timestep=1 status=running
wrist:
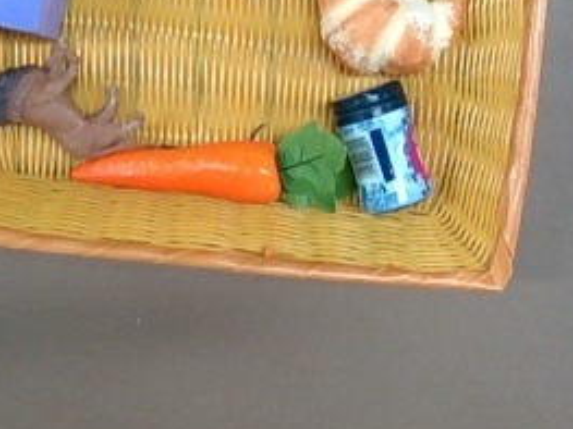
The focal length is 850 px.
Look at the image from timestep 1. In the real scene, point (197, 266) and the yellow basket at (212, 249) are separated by 1.5 centimetres, point to point.
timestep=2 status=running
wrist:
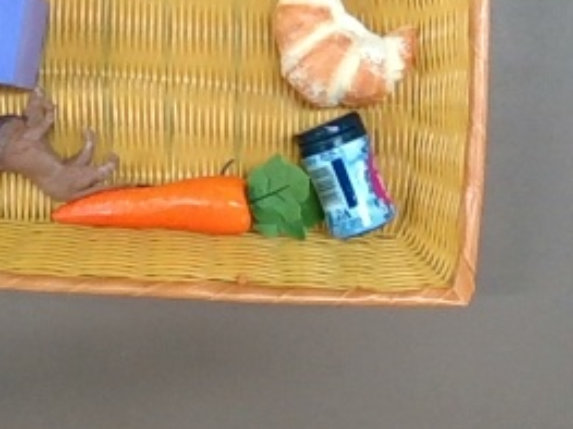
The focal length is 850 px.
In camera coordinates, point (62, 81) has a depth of 59.6 centimetres.
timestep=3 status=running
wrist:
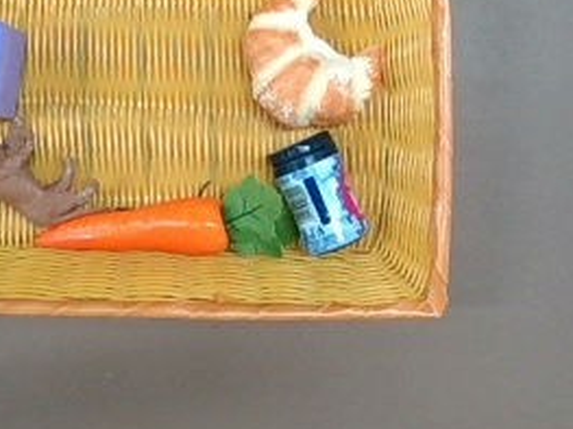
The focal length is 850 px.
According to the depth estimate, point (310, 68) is 56.8 centimetres from the camera.
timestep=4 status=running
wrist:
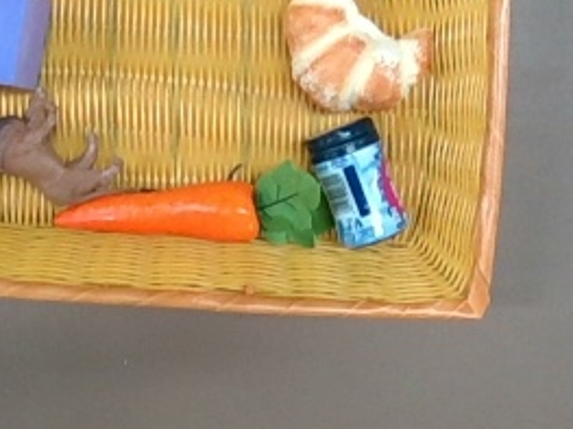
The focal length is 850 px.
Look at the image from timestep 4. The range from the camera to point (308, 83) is 54.6 centimetres.
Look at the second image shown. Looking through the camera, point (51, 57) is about 59.4 centimetres away.
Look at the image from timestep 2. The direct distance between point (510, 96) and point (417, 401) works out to 23.4 centimetres.
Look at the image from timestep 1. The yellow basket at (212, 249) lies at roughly 53.8 centimetres from the camera.
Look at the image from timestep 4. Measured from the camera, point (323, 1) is 53.9 centimetres away.
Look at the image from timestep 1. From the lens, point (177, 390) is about 61.0 centimetres away.
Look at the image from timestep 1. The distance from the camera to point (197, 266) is 54.1 centimetres.
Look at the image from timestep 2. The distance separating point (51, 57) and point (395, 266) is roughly 28.4 centimetres.
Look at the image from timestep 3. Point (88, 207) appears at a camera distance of 61.6 centimetres.
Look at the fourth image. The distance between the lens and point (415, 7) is 56.8 centimetres.
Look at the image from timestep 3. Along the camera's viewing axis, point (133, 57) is 61.1 centimetres out.
